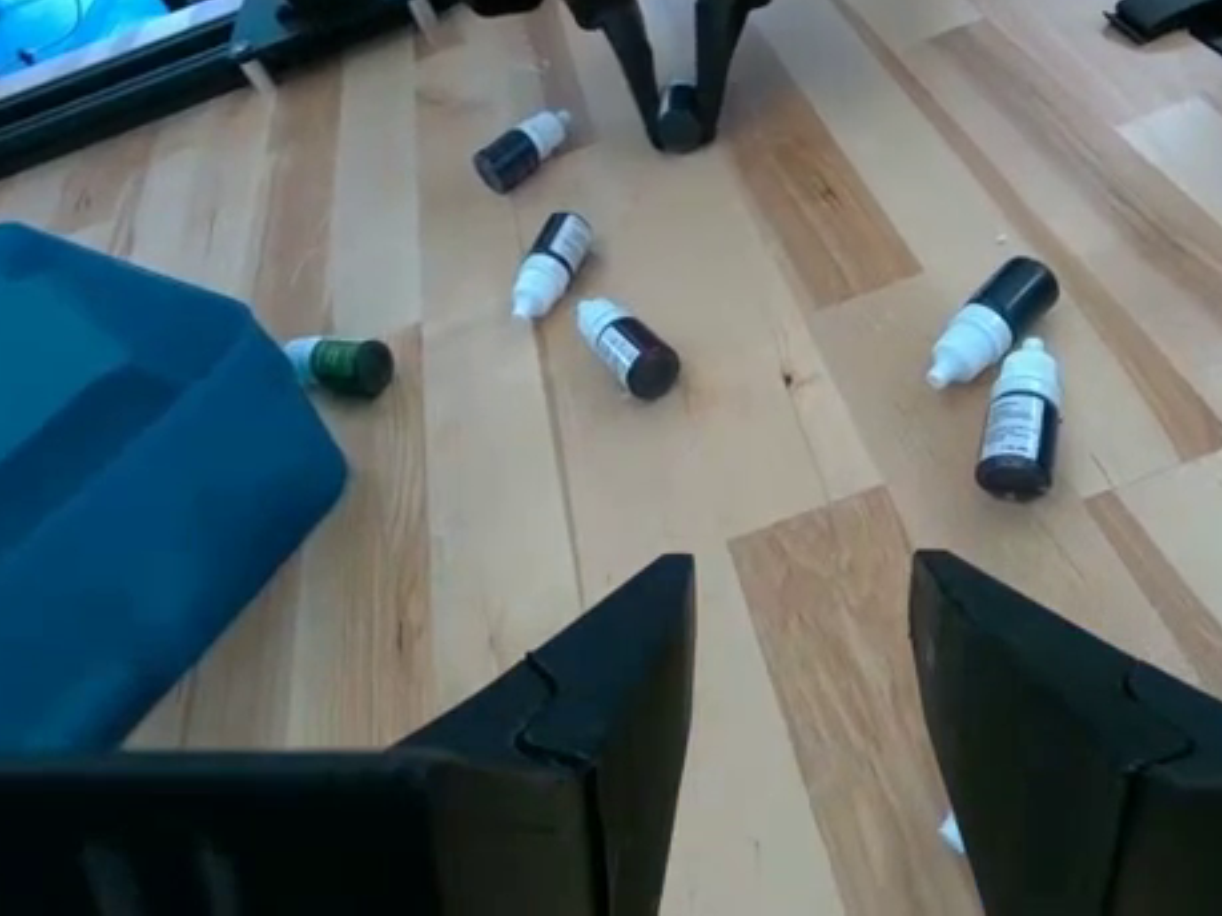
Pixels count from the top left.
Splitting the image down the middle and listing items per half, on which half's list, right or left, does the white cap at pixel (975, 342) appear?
Right
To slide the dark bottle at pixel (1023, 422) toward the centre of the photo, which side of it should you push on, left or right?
Right
